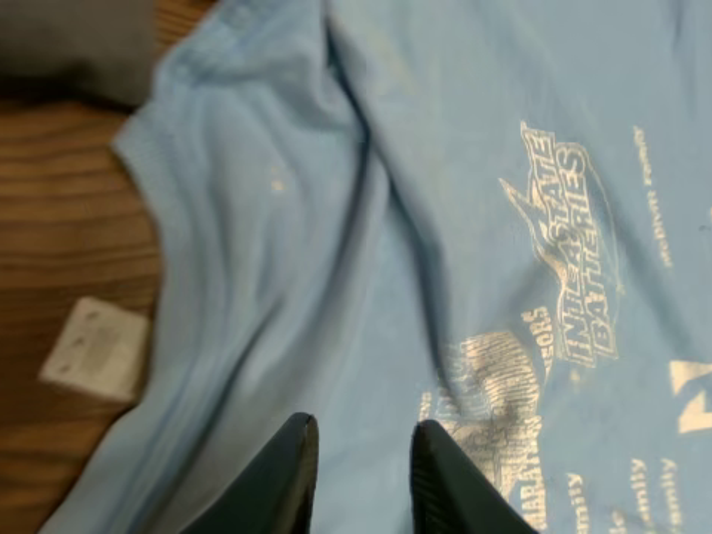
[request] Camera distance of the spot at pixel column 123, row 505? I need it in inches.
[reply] The camera is 5.9 inches from the spot at pixel column 123, row 505.
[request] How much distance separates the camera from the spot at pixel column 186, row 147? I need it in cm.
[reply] Depth: 17.4 centimetres.
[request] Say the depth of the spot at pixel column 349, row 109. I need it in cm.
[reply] Its depth is about 20.1 centimetres.
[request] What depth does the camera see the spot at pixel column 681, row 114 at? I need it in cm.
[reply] Close to 28.2 centimetres.
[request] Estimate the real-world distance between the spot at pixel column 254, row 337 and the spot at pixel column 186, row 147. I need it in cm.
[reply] My estimate is 7.2 centimetres.
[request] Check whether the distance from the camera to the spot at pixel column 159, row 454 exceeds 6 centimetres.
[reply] yes
